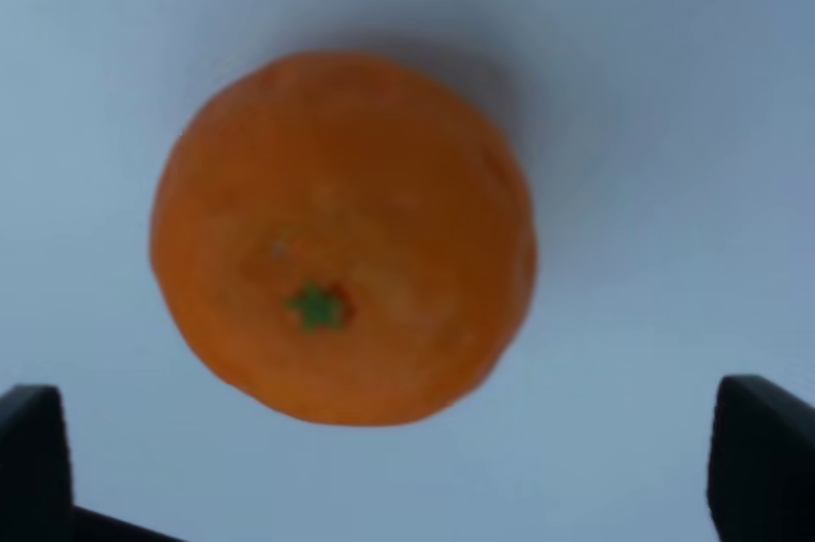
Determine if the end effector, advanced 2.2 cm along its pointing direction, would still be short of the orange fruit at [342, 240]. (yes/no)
yes
